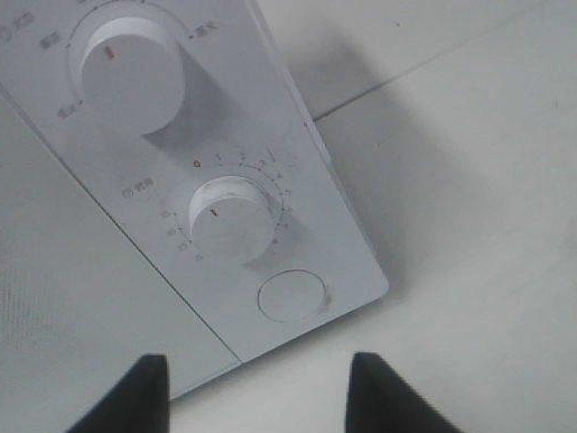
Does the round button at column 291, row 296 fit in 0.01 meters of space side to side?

no

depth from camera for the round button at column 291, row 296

roughly 289 millimeters

